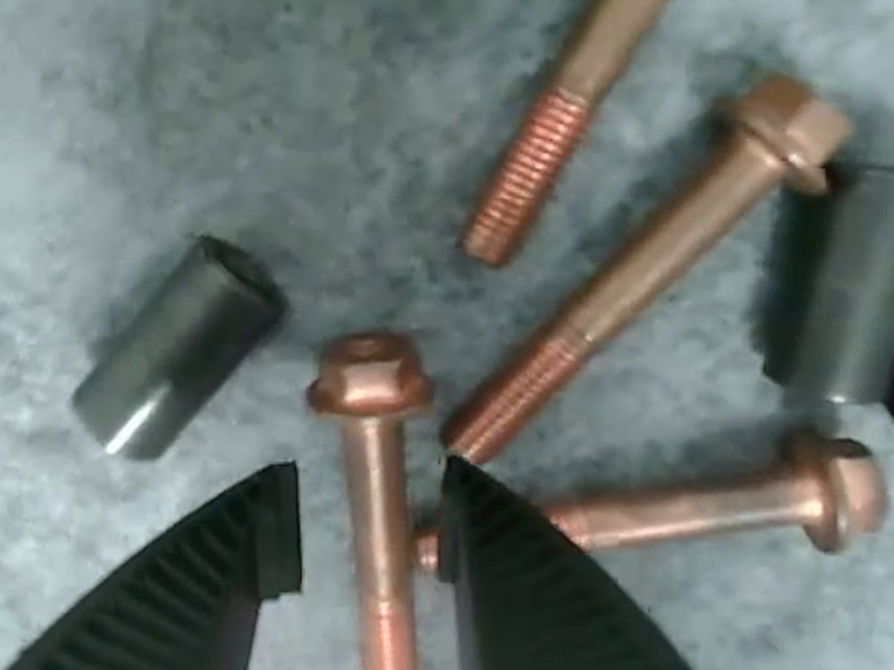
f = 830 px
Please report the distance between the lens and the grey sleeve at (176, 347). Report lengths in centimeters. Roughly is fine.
Estimated at 13 cm.
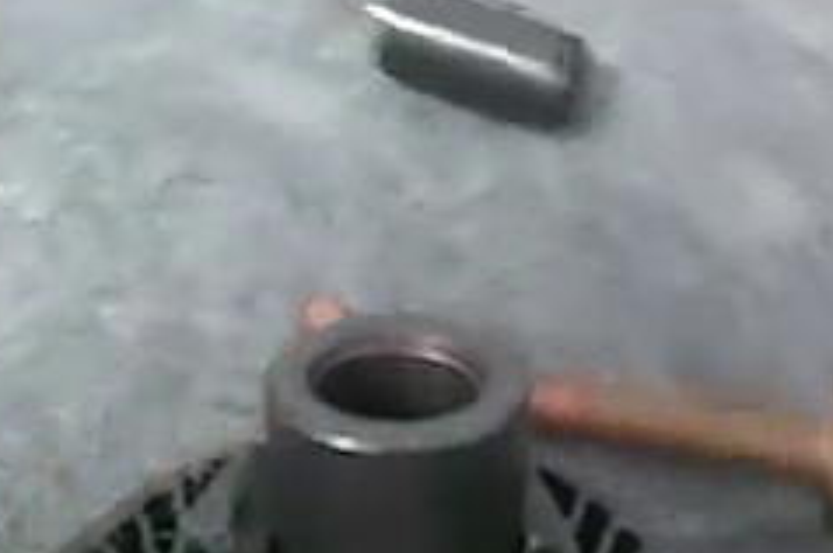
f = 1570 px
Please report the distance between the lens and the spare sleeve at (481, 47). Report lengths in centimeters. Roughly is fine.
Estimated at 27 cm.
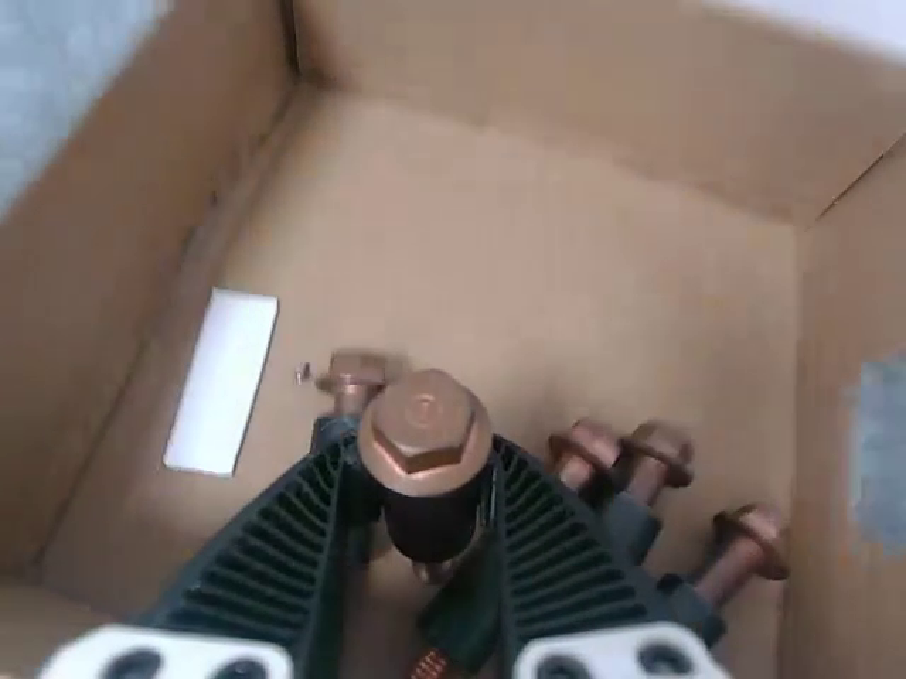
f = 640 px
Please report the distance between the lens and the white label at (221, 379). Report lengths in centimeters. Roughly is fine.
Estimated at 18 cm.
